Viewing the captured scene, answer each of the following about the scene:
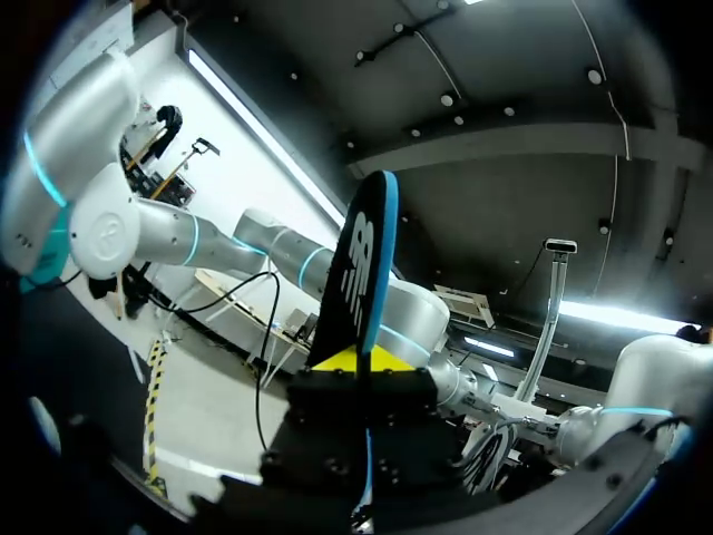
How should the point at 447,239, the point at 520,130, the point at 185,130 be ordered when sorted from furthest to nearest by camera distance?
the point at 447,239 → the point at 185,130 → the point at 520,130

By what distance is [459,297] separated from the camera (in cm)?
349.9

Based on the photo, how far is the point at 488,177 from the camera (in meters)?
2.199

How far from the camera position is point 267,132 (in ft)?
7.718

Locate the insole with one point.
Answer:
[362,262]

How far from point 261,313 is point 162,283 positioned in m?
1.431

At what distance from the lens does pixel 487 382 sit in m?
4.538

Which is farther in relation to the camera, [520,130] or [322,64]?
[322,64]

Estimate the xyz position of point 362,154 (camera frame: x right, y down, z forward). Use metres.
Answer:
(0.018, -1.395, 2.797)

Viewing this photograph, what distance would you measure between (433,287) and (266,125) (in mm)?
3715

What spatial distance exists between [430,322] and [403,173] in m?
2.892

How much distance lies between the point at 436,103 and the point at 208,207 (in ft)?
9.141

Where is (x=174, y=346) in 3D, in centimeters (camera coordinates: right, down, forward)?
(-192.2, 85.5, 173.0)

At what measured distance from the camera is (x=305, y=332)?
3.059 m

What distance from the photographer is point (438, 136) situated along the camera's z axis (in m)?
1.908

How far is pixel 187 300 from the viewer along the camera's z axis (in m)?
2.346

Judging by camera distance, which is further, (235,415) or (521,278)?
(521,278)

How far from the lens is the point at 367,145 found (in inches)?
109.38
